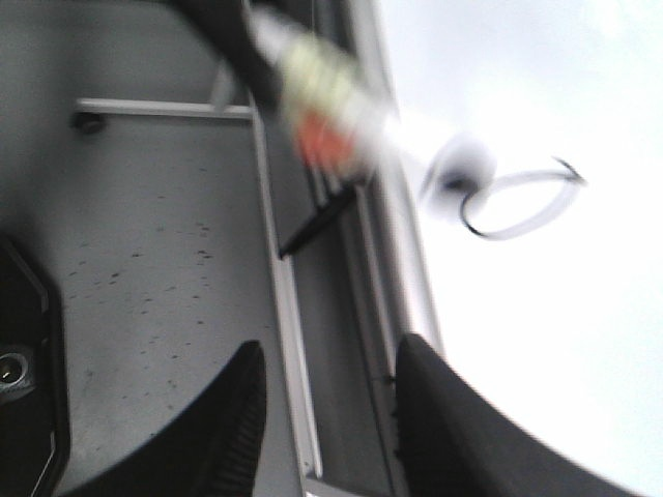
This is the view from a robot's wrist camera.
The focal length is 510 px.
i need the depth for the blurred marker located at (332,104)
About 6 in.
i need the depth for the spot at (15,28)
About 43 in.
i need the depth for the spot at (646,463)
About 10 in.
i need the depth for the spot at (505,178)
About 12 in.
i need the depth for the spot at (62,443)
About 34 in.
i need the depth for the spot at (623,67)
About 11 in.
